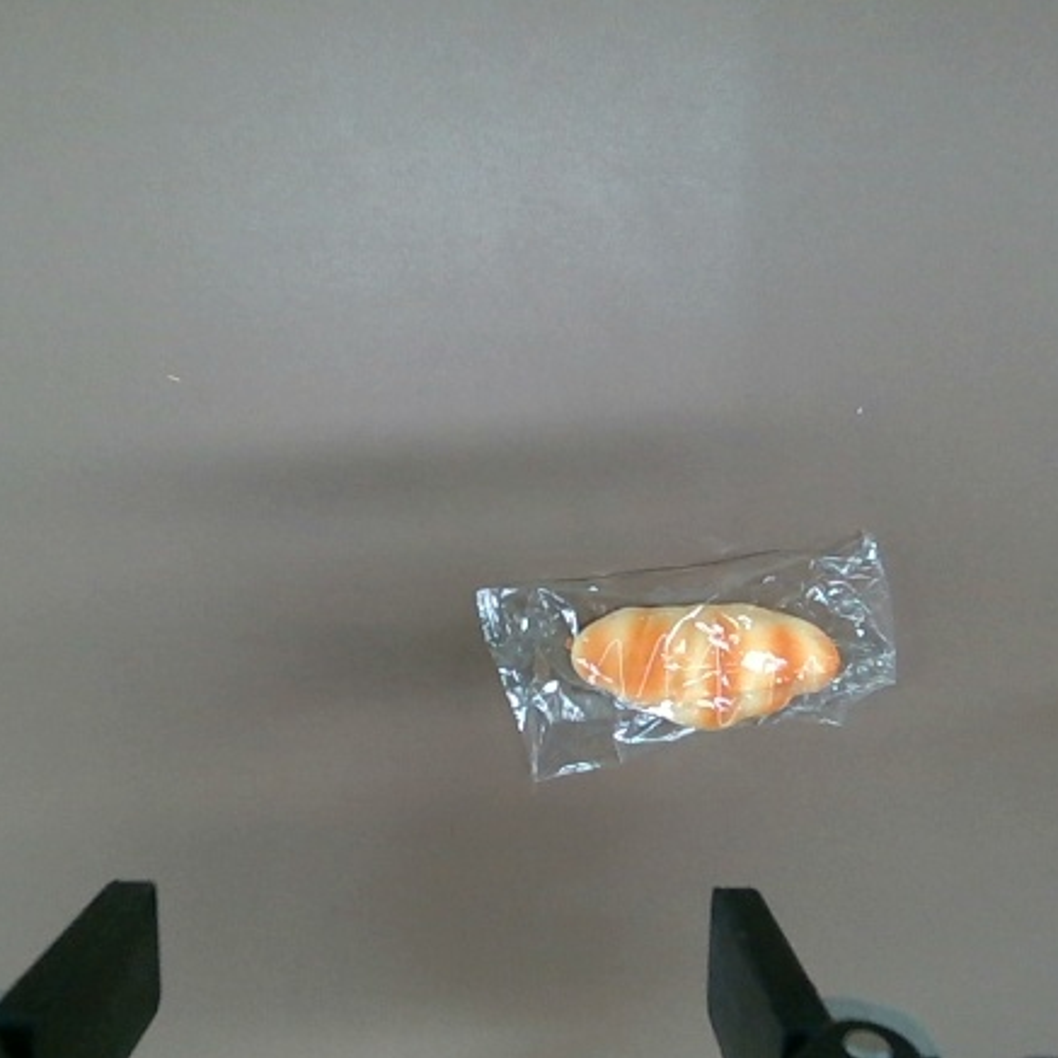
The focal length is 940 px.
The overall length of the roll works out to 13.0 centimeters.
The estimated width of the roll is 6.1 centimeters.
